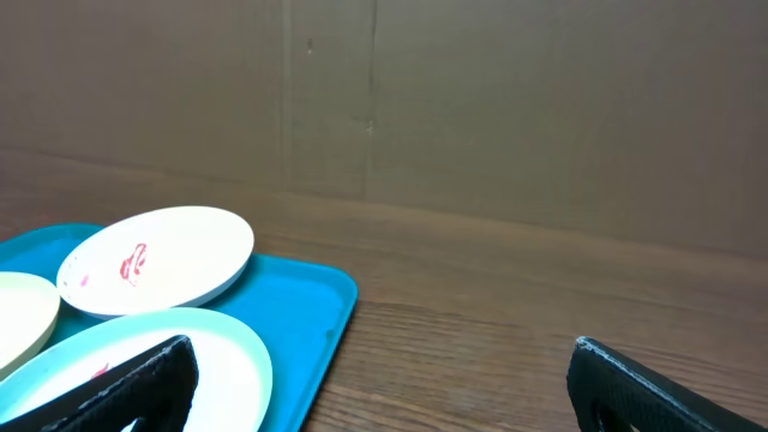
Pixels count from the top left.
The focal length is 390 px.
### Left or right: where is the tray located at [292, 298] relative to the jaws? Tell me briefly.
The tray? left.

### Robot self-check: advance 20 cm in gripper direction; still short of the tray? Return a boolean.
true

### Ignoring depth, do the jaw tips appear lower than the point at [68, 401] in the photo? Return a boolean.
False.

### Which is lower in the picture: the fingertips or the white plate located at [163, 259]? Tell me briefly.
The fingertips are lower in the picture.

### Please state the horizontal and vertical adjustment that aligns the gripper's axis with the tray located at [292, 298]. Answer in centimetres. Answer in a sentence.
It's 9.2 cm to the left and 17.3 cm down.

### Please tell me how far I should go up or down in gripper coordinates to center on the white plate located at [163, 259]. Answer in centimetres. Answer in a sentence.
Shift 15.6 cm down.

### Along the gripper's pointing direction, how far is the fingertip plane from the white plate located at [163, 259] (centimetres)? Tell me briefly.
Estimated 30.1 cm.

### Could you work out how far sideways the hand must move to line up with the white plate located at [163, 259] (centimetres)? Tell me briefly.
24.5 cm to the left, approximately.

